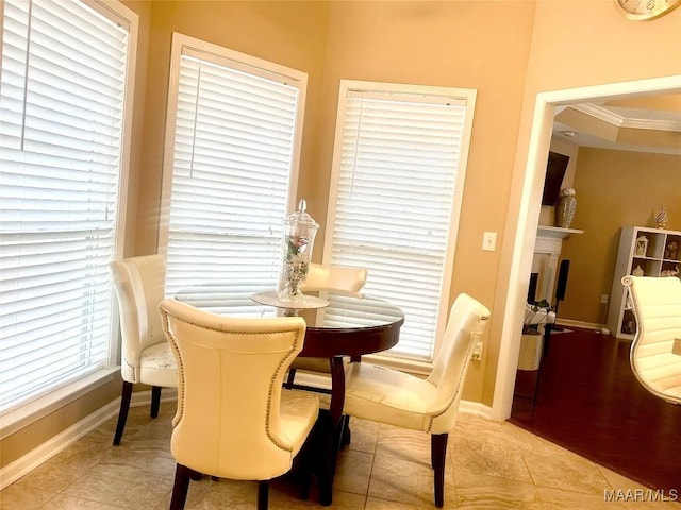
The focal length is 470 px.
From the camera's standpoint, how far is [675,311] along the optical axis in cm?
282

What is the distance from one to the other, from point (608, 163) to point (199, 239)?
5.96 metres

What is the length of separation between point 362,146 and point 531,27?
4.40 ft

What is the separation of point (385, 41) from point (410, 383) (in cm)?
231

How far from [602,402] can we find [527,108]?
2434mm

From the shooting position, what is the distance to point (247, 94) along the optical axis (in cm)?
307

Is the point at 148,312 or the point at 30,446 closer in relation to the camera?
the point at 30,446

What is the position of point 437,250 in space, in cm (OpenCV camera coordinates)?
(69, -3, 332)

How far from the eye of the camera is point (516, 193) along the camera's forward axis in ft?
10.2

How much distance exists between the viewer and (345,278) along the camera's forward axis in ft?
10.0

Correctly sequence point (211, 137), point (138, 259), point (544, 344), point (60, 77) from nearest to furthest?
point (60, 77)
point (138, 259)
point (211, 137)
point (544, 344)

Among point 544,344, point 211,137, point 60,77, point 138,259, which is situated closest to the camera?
point 60,77

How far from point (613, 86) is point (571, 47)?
1.38ft

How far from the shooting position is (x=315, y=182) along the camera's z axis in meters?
3.44

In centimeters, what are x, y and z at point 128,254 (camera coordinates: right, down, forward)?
(-123, 0, 271)

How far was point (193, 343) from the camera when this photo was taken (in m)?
1.50

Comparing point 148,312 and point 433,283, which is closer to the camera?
point 148,312

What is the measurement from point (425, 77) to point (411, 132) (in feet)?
1.24

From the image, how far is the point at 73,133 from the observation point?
2223 mm

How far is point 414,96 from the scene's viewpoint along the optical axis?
323 centimetres

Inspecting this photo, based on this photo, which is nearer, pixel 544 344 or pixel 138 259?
pixel 138 259

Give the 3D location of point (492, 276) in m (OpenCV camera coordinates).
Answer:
(1.05, 0.15, 3.23)

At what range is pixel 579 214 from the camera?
6688 millimetres
